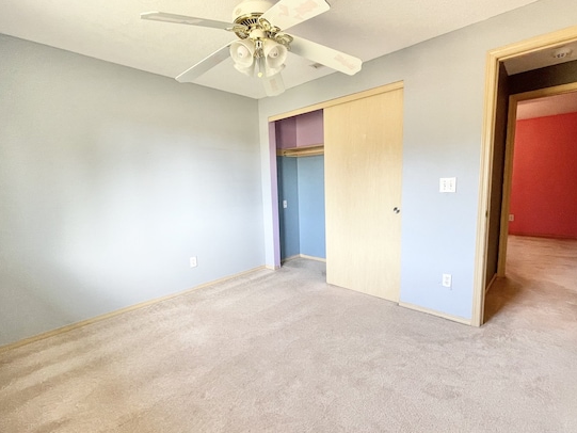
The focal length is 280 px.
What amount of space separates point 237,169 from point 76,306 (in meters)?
2.15

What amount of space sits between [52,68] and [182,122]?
107 cm

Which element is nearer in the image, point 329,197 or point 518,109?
point 329,197

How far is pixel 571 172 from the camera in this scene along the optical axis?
494 centimetres

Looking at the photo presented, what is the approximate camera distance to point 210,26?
1.41 m

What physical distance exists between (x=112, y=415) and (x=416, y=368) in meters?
1.79

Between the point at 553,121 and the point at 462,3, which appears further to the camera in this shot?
the point at 553,121

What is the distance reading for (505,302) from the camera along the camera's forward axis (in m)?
2.62

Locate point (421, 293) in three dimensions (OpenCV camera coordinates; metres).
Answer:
(1.24, 0.71, 2.51)

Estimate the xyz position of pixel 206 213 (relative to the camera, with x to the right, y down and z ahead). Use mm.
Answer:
(-964, -30, 3358)

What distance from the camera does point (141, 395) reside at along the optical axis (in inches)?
65.6

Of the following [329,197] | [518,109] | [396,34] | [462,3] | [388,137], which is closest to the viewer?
[462,3]

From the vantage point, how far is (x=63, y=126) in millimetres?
2393

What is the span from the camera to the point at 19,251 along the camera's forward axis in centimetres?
224

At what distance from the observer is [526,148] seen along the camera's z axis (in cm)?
536

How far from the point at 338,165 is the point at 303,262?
70.2 inches

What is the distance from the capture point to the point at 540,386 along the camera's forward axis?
1528 mm

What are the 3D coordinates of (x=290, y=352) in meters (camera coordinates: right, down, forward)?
(0.02, 0.98, 1.99)

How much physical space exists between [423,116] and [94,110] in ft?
9.40

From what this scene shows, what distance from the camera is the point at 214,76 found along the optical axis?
2931 mm

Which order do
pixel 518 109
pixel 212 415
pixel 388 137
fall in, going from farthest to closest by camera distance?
pixel 518 109
pixel 388 137
pixel 212 415

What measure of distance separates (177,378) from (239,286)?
158 cm

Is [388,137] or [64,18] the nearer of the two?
[64,18]
